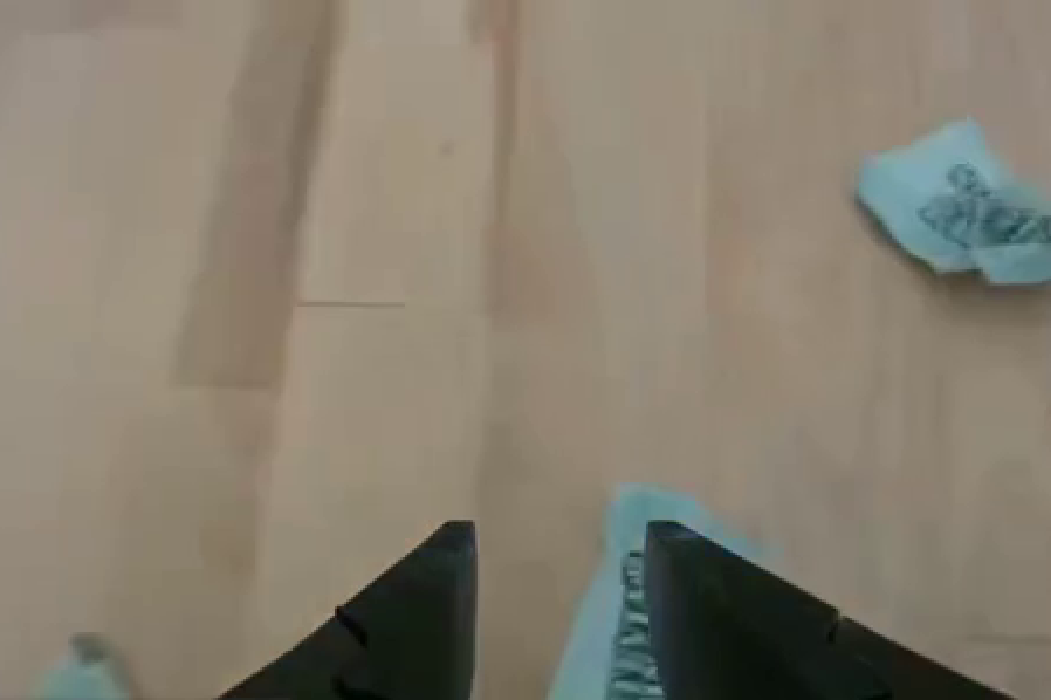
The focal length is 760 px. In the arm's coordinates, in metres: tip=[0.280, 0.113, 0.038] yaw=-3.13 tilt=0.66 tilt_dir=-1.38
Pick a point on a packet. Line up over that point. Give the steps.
Packet: at (633, 663)
Spot straight below the gripper: (571, 580)
Offset right in the image ≈ 0.011 m
Offset up in the image ≈ -0.016 m
Image right, in the arm's axes = (cos(yaw), sin(yaw)) = (cos(-3.13), sin(-3.13)) = (-1.000, -0.012)
Image up, in the arm's axes = (-sin(yaw), cos(yaw)) = (0.012, -1.000)
Move = offset right * image right + offset up * image up = 0.011 * (-1.000, -0.012) + (-0.016) * (0.012, -1.000) = (-0.011, 0.016) m
Goal = tip + move = (0.280, 0.113) + (-0.011, 0.016) = (0.269, 0.129) m
Length of the move = sqrt((-0.011)^2 + 0.016^2) = 0.019 m
Lined up already (within 0.02 m)? 0.019 < 0.02, so yes
